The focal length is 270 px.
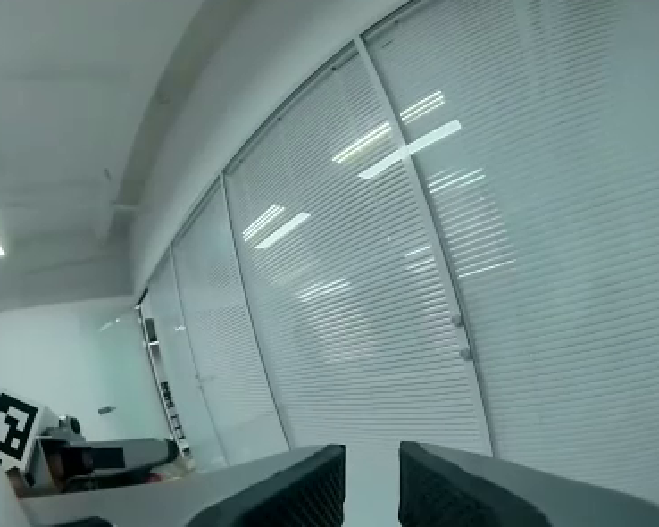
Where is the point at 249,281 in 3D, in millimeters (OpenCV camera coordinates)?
(-484, 100, 1614)

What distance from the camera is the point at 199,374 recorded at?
2215 mm

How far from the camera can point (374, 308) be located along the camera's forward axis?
103.0cm

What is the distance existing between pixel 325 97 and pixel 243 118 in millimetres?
698

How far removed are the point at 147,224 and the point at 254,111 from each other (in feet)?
7.853

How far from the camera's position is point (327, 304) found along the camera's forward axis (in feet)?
3.910

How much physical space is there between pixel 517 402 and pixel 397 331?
491 millimetres

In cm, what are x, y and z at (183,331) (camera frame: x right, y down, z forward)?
(-141.6, 60.7, 241.3)

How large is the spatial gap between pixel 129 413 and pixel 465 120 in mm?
4596

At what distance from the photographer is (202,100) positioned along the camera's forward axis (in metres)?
2.157

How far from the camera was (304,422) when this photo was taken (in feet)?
4.269

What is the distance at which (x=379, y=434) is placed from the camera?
0.992 metres

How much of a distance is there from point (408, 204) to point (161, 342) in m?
3.257

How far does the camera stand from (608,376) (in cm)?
48.0

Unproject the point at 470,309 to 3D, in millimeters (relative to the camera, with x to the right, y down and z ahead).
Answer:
(453, 141, 783)

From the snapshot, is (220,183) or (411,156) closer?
(411,156)

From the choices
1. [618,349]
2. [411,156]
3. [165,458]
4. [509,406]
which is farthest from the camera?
[411,156]

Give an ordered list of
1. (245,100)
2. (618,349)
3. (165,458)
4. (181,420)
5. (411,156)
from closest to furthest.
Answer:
1. (165,458)
2. (618,349)
3. (411,156)
4. (245,100)
5. (181,420)

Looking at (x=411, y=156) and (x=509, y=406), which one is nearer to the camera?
(x=509, y=406)

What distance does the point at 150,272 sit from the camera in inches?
119.14

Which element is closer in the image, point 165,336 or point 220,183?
point 220,183

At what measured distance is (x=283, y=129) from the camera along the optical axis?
143.9 cm

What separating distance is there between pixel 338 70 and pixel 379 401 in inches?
59.87
